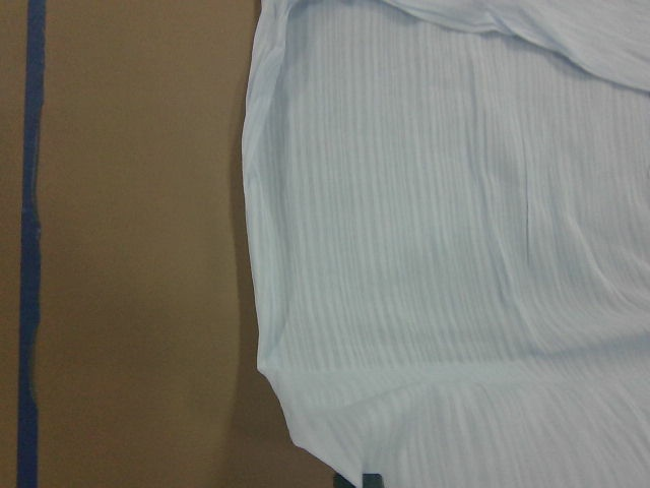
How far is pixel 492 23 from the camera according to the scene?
301 mm

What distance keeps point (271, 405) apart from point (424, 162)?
16.7cm

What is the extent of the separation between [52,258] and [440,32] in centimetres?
26.5

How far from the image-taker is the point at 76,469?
0.241 m

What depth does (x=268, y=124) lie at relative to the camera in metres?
0.276

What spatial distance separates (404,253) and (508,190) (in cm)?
7.8

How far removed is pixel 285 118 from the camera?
279 mm

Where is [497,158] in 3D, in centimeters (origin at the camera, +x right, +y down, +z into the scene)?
(10.7, -5.5, 29.5)

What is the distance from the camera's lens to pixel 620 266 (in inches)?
11.65

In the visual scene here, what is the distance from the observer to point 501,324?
0.920 ft

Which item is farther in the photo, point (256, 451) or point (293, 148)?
point (293, 148)

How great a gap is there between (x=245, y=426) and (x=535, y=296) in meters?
0.186

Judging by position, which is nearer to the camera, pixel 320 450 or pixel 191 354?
pixel 320 450

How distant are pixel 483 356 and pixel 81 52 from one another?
29.2 cm

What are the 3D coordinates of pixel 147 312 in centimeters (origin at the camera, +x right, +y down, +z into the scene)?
(-9.6, 3.6, 25.6)

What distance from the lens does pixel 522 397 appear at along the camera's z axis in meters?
0.274

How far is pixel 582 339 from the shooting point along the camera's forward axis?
0.286 m

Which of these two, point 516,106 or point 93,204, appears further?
point 516,106

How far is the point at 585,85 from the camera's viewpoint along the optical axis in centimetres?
30.8

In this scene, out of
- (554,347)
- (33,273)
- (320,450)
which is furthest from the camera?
(554,347)

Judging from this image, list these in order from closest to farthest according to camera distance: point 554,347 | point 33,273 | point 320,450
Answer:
point 320,450
point 33,273
point 554,347

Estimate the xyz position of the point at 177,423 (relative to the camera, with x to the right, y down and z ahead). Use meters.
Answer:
(-0.078, 0.093, 0.250)

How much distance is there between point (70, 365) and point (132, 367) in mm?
31
